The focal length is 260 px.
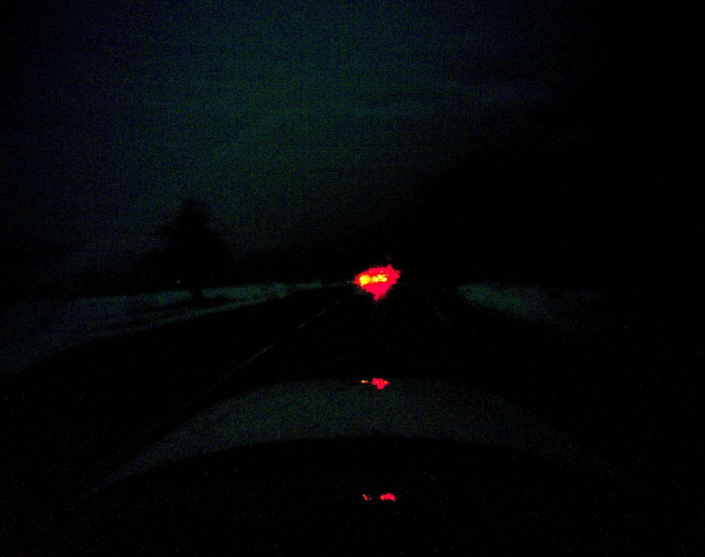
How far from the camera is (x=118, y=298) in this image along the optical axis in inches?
304

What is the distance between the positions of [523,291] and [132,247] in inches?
750

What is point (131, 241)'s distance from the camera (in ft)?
25.8

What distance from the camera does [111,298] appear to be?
300 inches

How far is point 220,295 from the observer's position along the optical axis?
20500 millimetres

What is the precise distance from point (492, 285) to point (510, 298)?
10601mm

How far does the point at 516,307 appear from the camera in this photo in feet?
41.0

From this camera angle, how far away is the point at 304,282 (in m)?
34.3

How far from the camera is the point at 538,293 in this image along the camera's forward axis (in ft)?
46.2

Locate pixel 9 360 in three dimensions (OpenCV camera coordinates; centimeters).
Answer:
(-590, 140, 448)

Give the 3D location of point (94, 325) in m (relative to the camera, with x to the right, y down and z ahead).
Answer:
(-9.08, 1.65, 9.10)

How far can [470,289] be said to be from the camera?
23987 mm

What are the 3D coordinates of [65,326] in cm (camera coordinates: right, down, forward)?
(-980, 163, 885)

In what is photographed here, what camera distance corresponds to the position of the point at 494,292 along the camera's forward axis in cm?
1808
